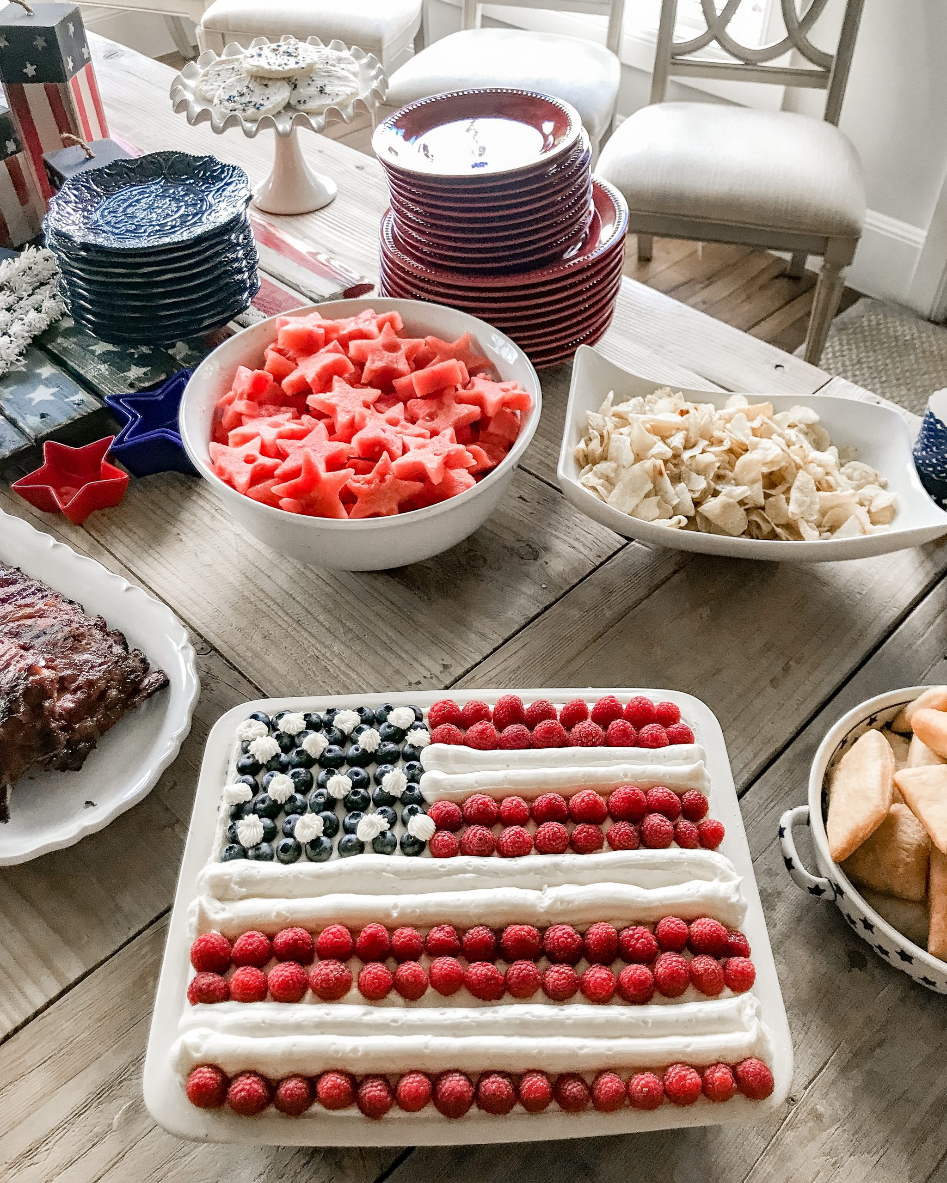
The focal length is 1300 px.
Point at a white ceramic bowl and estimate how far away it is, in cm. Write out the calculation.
Location: (364, 533)
Endpoints: (186, 450), (529, 438)
Span in pixels = √((529 - 186)² + (450 - 438)²) = 343 px
Physical span ≈ 28.1 cm
Distance = focal length × physical span / span in pixels = 1300 × 28.1 / 343 = 106.5 cm
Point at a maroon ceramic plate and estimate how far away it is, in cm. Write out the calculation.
Location: (476, 134)
Endpoints: (372, 143), (580, 125)
Span in pixels = √((580 - 372)² + (143 - 125)²) = 209 px
Physical span ≈ 20.7 cm
Distance = focal length × physical span / span in pixels = 1300 × 20.7 / 209 = 128.8 cm
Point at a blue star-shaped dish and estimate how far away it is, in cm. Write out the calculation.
Location: (151, 429)
Endpoints: (148, 476), (154, 389)
Span in pixels = √((154 - 148)² + (476 - 389)²) = 87 px
Physical span ≈ 8.1 cm
Distance = focal length × physical span / span in pixels = 1300 × 8.1 / 87 = 121.0 cm
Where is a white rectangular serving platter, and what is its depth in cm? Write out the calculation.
Location: (405, 1123)
Endpoints: (159, 1000), (770, 948)
Span in pixels = √((770 - 159)² + (1000 - 948)²) = 613 px
Physical span ≈ 38.5 cm
Distance = focal length × physical span / span in pixels = 1300 × 38.5 / 613 = 81.6 cm
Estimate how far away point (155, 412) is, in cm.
123.2
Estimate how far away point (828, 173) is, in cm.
190.9
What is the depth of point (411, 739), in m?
0.943
